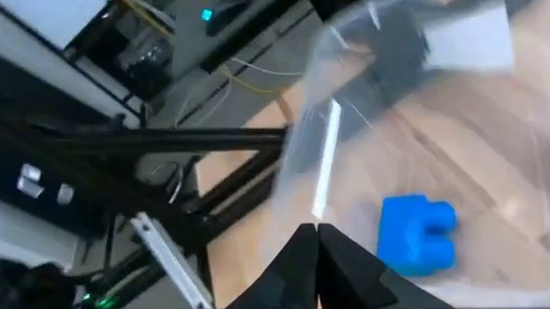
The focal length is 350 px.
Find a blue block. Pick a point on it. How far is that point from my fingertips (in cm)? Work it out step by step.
Where the fingertips would meet: at (320, 237), depth ≈ 10.9 cm
Blue block: at (417, 233), depth ≈ 29.3 cm
Forward = object depth - fingertip depth = 29.3 - 10.9 = 18.4 cm
Right of the fingertips ≈ 9.9 cm
Down from the fingertips ≈ 2.9 cm
Distance = √(forward² + right² + down²) = √(18.4² + 9.9² + 2.9²) = 21.1 cm
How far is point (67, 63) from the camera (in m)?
2.710
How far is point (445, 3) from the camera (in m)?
0.440
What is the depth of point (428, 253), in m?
0.286
